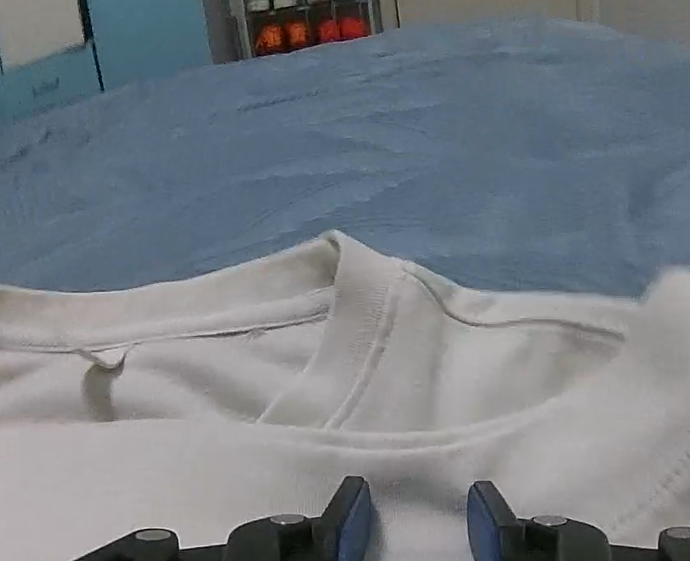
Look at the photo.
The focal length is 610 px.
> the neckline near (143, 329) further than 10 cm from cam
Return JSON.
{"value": true}
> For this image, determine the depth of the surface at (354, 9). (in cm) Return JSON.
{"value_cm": 209.0}
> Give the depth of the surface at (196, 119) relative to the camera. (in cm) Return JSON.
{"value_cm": 53.6}
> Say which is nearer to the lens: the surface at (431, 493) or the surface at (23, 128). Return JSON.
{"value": "surface at (431, 493)"}
